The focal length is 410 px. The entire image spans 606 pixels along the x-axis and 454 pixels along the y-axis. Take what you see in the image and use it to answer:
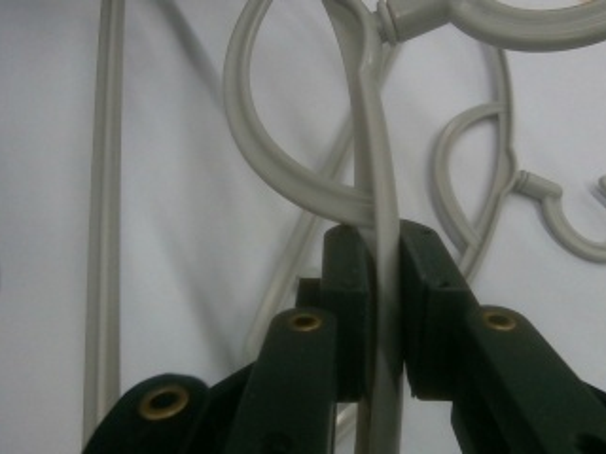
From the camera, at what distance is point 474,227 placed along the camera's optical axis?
8.96 inches

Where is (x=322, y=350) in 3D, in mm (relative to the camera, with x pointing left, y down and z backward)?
(-3, 18, -60)

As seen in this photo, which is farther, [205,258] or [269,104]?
[269,104]

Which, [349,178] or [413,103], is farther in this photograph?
[413,103]

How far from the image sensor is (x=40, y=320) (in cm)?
18.4

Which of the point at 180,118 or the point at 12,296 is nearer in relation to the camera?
the point at 12,296

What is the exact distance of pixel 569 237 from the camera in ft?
0.743

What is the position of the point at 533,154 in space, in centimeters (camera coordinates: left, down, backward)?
(-15.2, -4.8, -25.9)

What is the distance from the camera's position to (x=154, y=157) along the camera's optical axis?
228 millimetres

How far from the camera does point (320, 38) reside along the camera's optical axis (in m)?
0.288

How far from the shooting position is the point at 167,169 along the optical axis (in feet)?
0.738

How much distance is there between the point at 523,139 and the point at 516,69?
70mm

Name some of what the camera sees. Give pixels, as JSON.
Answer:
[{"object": "grey hanger", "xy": [374, 203]}]

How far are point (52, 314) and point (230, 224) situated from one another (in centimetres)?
8.6

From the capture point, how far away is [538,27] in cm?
7.9

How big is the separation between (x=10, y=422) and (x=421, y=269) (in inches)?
6.83

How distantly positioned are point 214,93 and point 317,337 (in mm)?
221

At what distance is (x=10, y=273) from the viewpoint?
19.2cm
